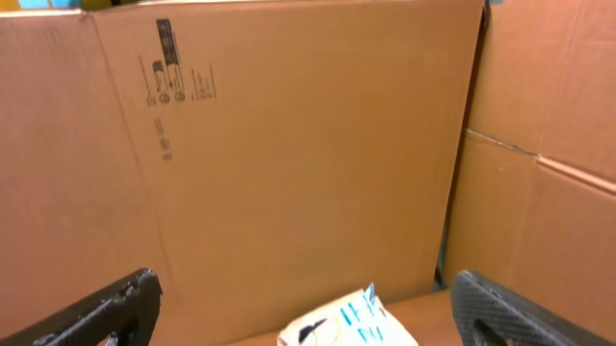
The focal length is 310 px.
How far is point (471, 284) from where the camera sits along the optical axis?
0.085 meters

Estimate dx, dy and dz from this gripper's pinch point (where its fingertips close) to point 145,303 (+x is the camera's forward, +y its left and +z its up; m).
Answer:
(-0.007, 0.045, -0.002)

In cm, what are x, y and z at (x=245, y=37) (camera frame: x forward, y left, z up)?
(49.5, 9.4, 21.3)

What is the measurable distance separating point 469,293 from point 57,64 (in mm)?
577

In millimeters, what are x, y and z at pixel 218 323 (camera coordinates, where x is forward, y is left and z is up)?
(740, 205, -362)

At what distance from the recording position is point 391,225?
0.750 metres

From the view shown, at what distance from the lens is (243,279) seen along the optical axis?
2.313 feet

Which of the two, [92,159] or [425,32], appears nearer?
[92,159]

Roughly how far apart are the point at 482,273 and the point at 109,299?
830mm

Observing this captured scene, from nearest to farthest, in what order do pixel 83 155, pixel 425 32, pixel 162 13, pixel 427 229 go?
pixel 162 13, pixel 83 155, pixel 425 32, pixel 427 229

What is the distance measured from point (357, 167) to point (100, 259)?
538mm

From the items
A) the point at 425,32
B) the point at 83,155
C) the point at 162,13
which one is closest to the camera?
the point at 162,13

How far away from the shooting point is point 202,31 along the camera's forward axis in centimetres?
47.6

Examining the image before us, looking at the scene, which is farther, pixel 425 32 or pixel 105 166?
pixel 425 32

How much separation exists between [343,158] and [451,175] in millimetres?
288

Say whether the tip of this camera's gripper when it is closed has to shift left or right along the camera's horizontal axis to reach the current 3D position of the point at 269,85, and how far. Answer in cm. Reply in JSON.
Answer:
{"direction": "left", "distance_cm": 6.0}

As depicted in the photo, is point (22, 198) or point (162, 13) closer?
point (162, 13)

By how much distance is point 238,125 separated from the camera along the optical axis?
1.815 ft

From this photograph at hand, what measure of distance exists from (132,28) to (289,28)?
0.768 ft

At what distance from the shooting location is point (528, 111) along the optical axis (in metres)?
0.550

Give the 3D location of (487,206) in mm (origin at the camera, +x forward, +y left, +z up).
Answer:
(680, -399, -76)

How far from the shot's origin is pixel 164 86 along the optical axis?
1.627 ft

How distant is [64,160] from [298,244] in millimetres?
465

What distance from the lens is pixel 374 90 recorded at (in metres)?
0.591

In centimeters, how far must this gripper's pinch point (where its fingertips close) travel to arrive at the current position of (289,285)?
69.6

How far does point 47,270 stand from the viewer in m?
0.579

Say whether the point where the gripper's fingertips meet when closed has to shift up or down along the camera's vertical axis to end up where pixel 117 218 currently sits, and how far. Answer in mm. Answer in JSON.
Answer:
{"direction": "down", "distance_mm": 52}
